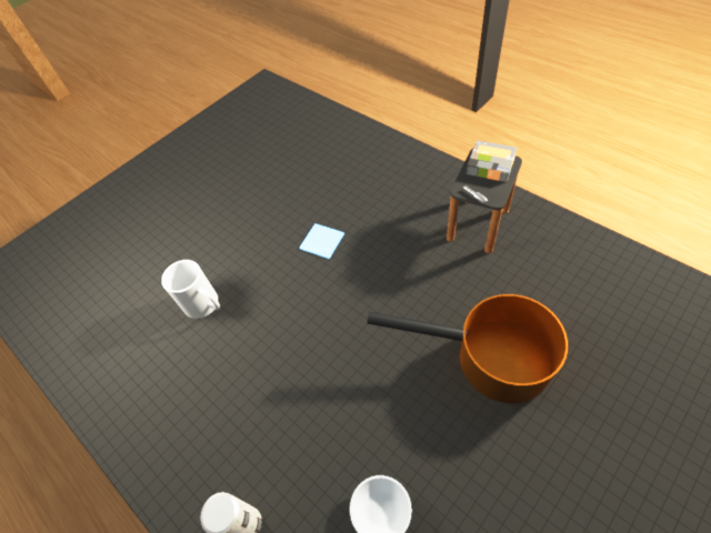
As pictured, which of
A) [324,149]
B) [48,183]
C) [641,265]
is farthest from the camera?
[48,183]

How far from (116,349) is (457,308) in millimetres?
703

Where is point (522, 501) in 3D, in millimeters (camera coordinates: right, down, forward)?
(263, 369, 736)

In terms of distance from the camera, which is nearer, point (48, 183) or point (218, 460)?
point (218, 460)

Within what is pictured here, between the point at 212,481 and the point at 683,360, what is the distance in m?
0.855

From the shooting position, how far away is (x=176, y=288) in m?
0.974

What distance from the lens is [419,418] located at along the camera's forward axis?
82.5 centimetres

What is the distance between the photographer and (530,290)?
949 mm

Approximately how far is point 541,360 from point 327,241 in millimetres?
510

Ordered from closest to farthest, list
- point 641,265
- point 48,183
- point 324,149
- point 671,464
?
1. point 671,464
2. point 641,265
3. point 324,149
4. point 48,183

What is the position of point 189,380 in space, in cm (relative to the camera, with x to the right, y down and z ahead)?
(-32.2, 22.1, 90.8)

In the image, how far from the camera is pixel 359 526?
0.719 m

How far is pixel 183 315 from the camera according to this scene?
0.995 metres

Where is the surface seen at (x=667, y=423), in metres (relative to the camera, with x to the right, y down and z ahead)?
(0.519, 0.262, 0.780)

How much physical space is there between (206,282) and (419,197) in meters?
0.527

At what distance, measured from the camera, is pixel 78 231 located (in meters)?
1.168

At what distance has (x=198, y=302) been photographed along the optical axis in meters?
0.947

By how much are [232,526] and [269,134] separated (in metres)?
0.991

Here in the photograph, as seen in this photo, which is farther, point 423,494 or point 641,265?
point 641,265

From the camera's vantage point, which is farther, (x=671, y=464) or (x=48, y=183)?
(x=48, y=183)

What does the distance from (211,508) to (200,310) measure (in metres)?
0.418

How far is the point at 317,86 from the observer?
9.028 feet

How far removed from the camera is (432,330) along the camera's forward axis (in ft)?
2.646
